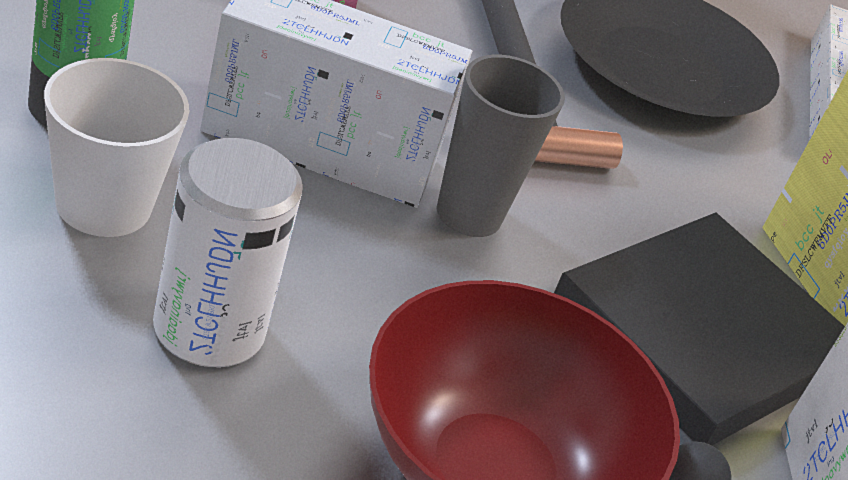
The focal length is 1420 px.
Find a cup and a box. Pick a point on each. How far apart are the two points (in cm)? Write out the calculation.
Cup: pixel (495, 140), depth ~ 89.5 cm
Box: pixel (335, 91), depth ~ 92.2 cm
Difference in the image plane ~ 10.8 cm
Depth difference = 92.2 - 89.5 = 2.7 cm
Distance = sqrt(difference in the image plane**2 + depth difference**2) = sqrt(10.8**2 + 2.7**2) = 11.1 cm
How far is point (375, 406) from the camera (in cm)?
74.0
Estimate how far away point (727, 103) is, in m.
1.147
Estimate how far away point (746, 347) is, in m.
0.905
